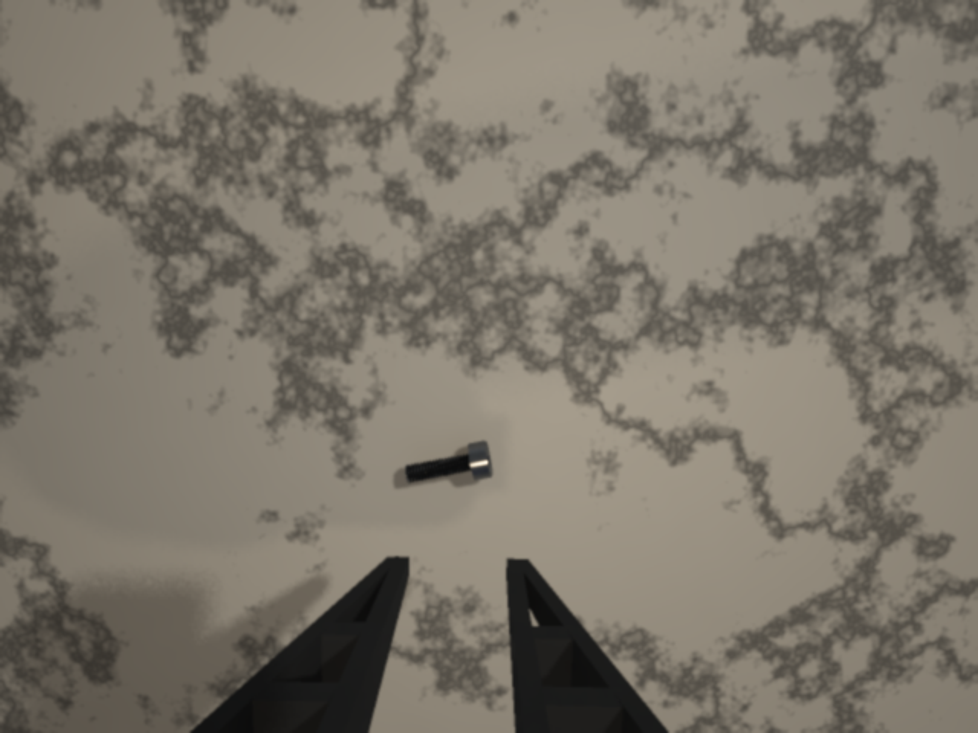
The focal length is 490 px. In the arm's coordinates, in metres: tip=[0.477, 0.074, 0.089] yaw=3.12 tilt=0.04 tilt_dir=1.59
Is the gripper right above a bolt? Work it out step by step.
Bolt: at (454, 464)
Spot straight below the gripper: (467, 476)
Error right in the image ≈ -0.003 m
Error up in the image ≈ 0.006 m
Image right, in the arm's axes = (cos(yaw), sin(yaw)) = (cos(3.12), sin(3.12)) = (-1.000, 0.022)
Image up, in the arm's axes = (-sin(yaw), cos(yaw)) = (-0.022, -1.000)
Move = error right * image right + error up * image up = -0.003 * (-1.000, 0.022) + 0.006 * (-0.022, -1.000) = (0.003, -0.006) m
Target = tip + move = (0.477, 0.074) + (0.003, -0.006) = (0.480, 0.068) m
Length of the move = sqrt(0.003^2 + (-0.006)^2) = 0.007 m
Lined up (within 0.02 m)? 0.007 < 0.02, so yes
